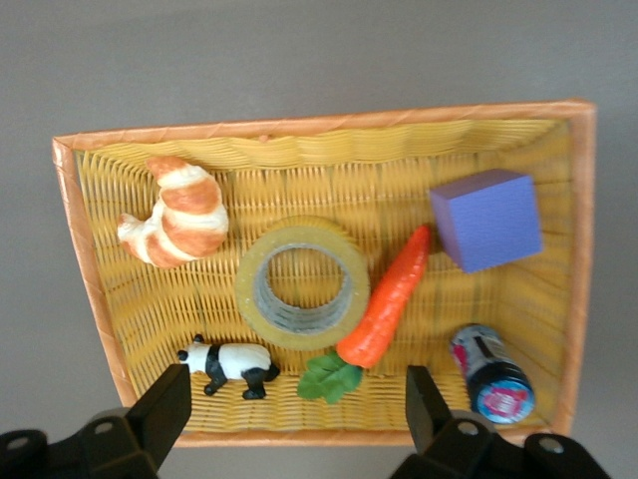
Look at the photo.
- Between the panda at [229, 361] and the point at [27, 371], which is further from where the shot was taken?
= point at [27, 371]
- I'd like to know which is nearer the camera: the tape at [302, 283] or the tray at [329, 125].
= tray
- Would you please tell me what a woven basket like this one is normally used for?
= It is normally used for holding, storing or carrying items.
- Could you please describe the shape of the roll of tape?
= The roll of tape is ring-shaped, with a round hole in the middle.
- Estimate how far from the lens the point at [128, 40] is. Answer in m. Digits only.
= 0.325
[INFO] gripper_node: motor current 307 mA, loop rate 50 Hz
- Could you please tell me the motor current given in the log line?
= The motor current in the log line is 307 mA.
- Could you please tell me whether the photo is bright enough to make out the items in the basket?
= Yes, the lighting is bright enough to make out the items clearly.
